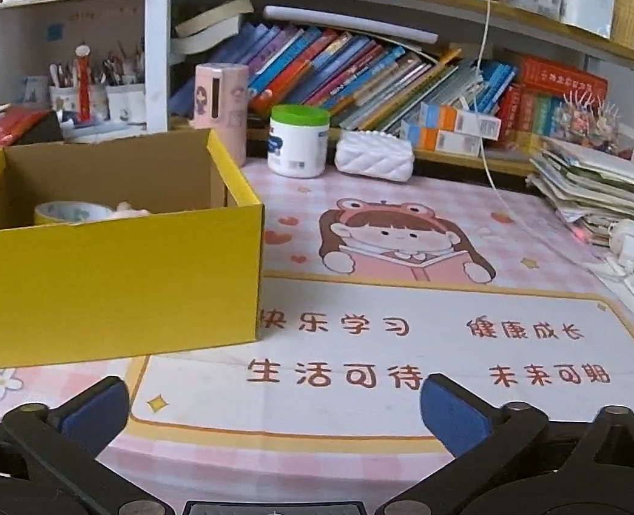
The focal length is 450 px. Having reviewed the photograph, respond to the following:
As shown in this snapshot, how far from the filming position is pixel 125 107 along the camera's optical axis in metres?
0.88

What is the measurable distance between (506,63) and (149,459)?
94.3cm

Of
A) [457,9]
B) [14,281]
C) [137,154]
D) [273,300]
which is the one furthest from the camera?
[457,9]

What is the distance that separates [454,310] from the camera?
1.403 feet

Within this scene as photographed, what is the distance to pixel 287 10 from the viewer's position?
694 mm

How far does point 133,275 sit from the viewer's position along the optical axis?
286 millimetres

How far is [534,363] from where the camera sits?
0.37m

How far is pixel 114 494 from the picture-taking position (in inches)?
2.34

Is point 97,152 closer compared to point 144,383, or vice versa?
point 144,383

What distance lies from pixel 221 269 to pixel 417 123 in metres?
0.60

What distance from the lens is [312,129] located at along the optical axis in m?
0.66

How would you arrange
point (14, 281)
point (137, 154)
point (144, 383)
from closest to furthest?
point (14, 281) < point (144, 383) < point (137, 154)

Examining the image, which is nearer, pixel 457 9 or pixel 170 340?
pixel 170 340

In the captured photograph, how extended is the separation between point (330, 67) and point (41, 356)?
2.246ft

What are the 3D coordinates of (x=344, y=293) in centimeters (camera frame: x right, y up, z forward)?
(2.6, -3.5, 43.2)

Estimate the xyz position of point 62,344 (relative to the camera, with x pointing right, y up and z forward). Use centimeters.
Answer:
(-18.6, -6.4, 29.2)

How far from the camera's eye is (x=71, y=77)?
858 millimetres

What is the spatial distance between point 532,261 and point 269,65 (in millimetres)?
555

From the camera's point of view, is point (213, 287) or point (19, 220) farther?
point (19, 220)

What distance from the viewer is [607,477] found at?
2.41 inches

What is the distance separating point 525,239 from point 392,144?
0.854 ft

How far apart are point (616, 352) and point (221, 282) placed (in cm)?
39.8

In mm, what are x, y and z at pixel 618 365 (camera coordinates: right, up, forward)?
(307, -105, 374)
